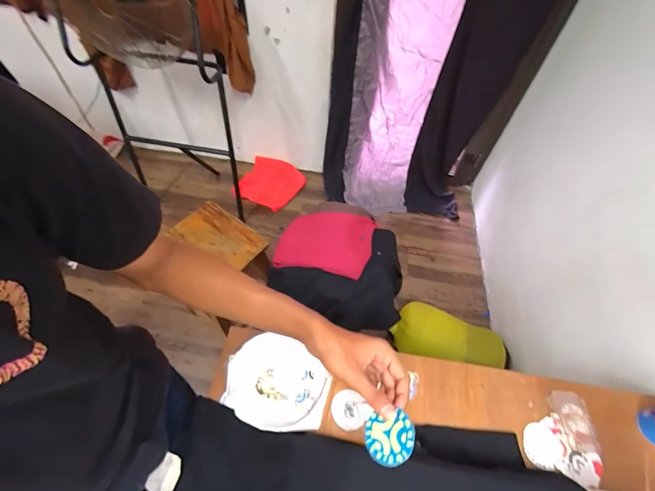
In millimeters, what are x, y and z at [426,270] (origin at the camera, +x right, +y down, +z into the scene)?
(537, 137, 1779)

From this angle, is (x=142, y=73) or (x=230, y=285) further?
(x=142, y=73)

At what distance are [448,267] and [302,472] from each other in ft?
4.730

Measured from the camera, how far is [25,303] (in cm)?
25.8

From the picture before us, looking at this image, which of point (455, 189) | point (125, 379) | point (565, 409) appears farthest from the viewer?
point (455, 189)

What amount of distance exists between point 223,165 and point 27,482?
1971 mm

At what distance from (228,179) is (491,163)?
158.4 cm

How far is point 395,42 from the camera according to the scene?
1.425 m

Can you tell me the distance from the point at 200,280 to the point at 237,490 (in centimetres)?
38.8

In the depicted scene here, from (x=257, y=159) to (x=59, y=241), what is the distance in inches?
72.81

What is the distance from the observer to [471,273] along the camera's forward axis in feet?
5.774

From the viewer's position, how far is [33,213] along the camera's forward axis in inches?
8.94

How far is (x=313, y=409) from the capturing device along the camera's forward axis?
59.0 cm

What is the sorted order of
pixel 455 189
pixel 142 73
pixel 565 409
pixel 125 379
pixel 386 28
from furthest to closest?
pixel 455 189 → pixel 142 73 → pixel 386 28 → pixel 565 409 → pixel 125 379

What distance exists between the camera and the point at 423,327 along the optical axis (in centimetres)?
135.1

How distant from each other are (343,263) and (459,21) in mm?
1246

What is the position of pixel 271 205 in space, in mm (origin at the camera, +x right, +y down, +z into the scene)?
(-328, -233, 1911)

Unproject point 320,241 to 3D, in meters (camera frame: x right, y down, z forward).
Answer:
(-0.021, -0.013, 1.027)

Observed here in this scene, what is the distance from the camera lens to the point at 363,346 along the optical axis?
414 mm

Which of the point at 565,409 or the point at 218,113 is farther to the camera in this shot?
the point at 218,113

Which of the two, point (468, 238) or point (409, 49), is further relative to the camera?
point (468, 238)

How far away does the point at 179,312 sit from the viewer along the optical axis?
154.9cm

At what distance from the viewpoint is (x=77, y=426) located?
1.090 feet
